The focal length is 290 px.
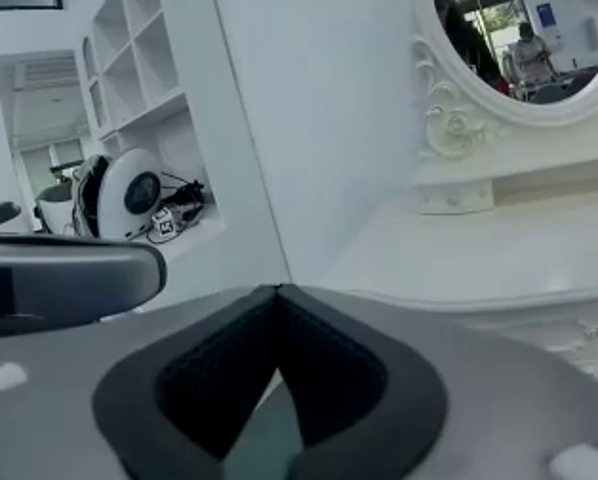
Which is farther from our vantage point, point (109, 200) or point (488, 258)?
point (109, 200)

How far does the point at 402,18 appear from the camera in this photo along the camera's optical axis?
58.1 cm

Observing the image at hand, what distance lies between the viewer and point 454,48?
526 millimetres

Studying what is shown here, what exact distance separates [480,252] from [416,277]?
0.126m

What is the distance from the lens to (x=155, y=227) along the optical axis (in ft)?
3.377

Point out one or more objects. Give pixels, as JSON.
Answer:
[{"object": "oval mirror", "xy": [526, 2]}]

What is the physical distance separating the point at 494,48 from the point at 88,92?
6.149 feet

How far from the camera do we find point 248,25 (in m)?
0.823

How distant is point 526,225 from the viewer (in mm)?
486

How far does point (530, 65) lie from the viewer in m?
0.489

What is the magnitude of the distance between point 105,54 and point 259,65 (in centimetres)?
92.1

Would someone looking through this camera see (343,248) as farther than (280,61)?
Yes

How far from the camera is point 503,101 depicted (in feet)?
1.736

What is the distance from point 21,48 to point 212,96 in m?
2.467

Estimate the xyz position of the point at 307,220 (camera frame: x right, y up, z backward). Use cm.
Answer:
(3.3, 7.4, -110.0)

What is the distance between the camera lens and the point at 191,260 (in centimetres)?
90.3

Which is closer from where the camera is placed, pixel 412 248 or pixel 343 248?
pixel 412 248

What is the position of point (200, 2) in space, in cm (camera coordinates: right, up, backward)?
(-37.1, 86.4, -78.4)
